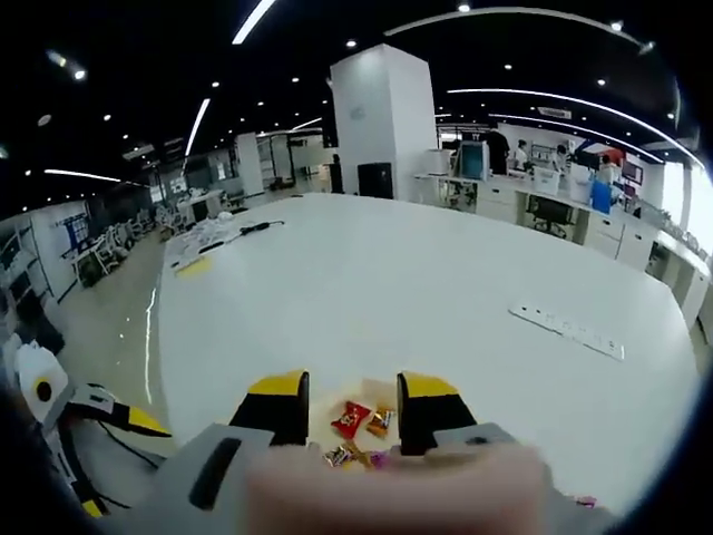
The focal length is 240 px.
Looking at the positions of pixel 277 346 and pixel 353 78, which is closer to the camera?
pixel 277 346

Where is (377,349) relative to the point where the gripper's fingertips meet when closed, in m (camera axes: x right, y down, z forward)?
(0.024, 0.065, 0.220)

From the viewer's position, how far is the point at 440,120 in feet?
19.242

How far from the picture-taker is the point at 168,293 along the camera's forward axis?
55.6cm

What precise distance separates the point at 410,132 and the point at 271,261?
108.47 inches

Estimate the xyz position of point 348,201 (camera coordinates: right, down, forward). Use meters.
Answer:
(-0.034, -0.409, 1.341)

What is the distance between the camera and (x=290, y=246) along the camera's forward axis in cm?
76.6

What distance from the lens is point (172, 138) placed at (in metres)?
4.172

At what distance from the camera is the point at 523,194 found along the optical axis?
1.982 m

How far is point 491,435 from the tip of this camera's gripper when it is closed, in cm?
7.9

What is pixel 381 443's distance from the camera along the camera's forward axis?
20.8 cm

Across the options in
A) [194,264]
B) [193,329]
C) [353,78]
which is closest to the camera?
[193,329]

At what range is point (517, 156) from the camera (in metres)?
4.153

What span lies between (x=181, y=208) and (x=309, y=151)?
14.219ft

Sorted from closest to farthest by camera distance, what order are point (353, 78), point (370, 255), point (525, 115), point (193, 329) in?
point (193, 329) < point (370, 255) < point (353, 78) < point (525, 115)

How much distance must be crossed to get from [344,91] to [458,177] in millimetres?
1974

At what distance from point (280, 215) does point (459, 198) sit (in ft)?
12.527

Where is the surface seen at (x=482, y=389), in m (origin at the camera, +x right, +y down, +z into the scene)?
(0.172, 0.158, 0.252)

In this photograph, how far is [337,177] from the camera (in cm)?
355.0

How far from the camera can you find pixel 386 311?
1.400ft

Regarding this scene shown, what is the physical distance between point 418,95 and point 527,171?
3.226 m

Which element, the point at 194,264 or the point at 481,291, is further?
the point at 194,264

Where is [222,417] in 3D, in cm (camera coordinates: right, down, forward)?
(-18.1, 20.1, 24.0)

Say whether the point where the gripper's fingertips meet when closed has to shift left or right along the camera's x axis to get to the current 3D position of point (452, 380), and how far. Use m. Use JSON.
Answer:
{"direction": "right", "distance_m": 0.123}

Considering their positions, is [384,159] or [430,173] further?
[384,159]

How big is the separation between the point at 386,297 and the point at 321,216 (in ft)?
2.362

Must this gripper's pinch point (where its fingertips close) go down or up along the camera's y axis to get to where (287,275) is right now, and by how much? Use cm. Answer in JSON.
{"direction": "up", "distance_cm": 4.3}
